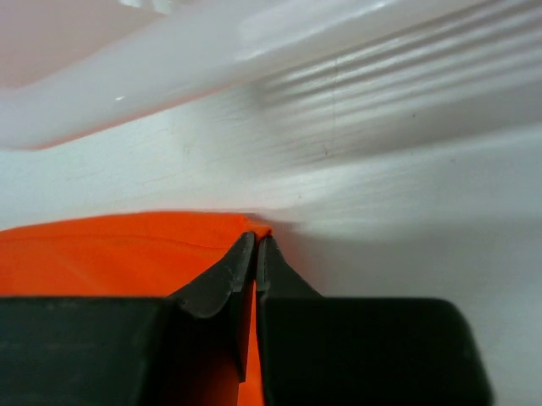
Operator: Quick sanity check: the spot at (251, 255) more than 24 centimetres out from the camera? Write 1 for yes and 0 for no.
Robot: 0
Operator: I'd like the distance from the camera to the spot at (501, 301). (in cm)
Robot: 13.7 centimetres
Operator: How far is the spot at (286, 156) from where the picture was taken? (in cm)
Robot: 16.1 centimetres
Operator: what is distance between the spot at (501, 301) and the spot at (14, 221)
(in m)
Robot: 0.324 metres
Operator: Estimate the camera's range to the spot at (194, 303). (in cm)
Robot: 7.4 centimetres
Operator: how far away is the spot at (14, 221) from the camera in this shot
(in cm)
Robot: 25.9 centimetres
